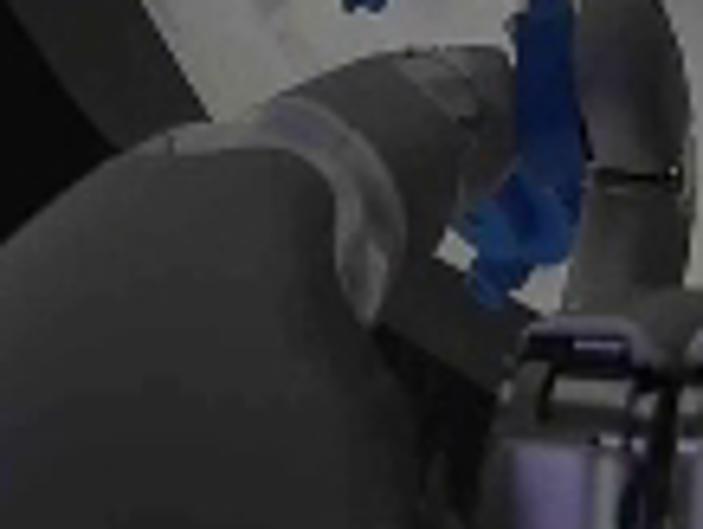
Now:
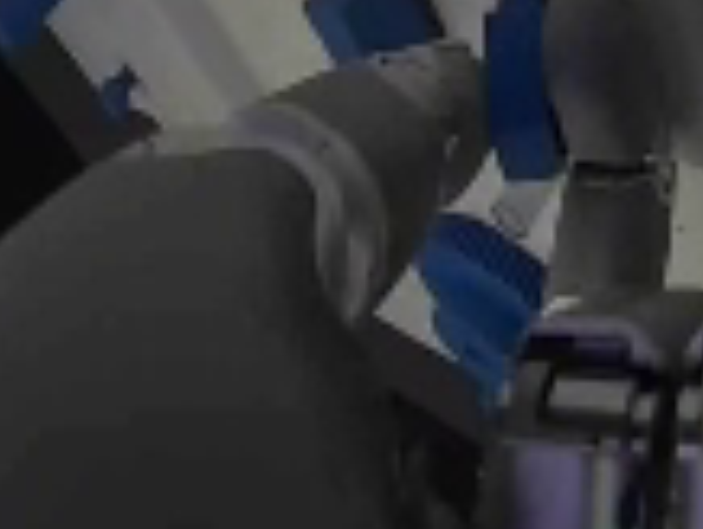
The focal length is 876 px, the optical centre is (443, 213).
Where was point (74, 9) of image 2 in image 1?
out of view
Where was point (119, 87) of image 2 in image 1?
out of view
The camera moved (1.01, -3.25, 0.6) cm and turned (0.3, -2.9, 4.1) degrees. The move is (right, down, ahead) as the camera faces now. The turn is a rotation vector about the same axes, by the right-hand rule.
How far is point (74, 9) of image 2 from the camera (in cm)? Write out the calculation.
Match in image 1: out of view, so can't triangulate
Depth by eye ≈ 31.8 cm
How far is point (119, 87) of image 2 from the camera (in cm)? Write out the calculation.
Match in image 1: out of view, so can't triangulate
Depth by eye ≈ 32.0 cm
